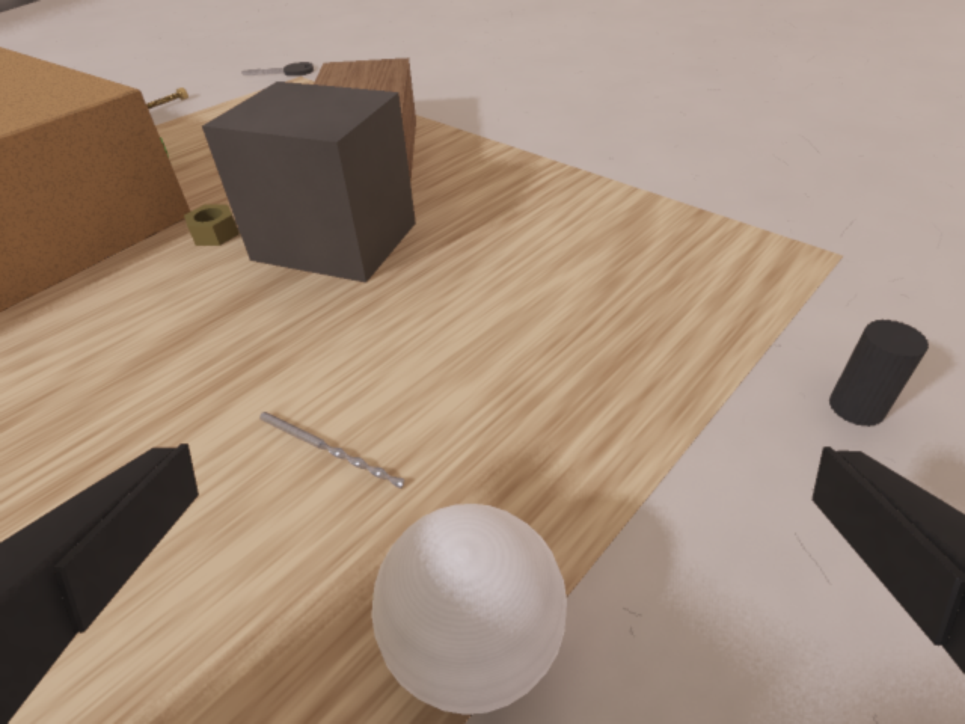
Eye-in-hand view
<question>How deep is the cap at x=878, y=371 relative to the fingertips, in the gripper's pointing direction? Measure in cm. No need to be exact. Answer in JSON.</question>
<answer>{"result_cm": 7}</answer>
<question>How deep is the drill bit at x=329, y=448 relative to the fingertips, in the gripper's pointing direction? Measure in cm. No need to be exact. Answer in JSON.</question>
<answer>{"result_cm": 6}</answer>
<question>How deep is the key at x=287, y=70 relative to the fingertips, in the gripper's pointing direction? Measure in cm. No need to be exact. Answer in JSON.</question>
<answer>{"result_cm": 39}</answer>
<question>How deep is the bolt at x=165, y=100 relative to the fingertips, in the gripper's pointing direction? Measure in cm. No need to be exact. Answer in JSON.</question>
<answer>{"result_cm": 34}</answer>
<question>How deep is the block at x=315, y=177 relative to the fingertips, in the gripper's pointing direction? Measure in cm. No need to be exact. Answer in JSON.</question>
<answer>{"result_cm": 13}</answer>
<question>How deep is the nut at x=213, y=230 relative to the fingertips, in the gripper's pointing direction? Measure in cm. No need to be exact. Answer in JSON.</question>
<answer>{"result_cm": 17}</answer>
